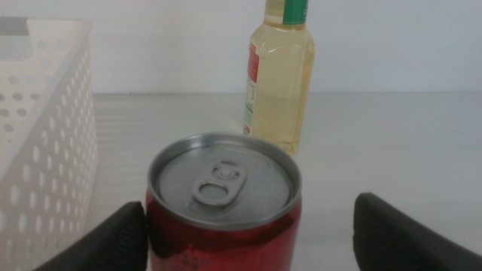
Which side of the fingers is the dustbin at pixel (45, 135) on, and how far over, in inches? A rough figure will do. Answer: 4 to the left
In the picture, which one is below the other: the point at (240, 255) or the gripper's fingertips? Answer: The point at (240, 255).
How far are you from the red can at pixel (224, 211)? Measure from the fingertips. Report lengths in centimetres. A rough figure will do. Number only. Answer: 2
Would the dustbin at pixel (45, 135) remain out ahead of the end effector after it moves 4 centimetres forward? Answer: Yes.
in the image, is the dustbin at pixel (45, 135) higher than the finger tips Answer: Yes.
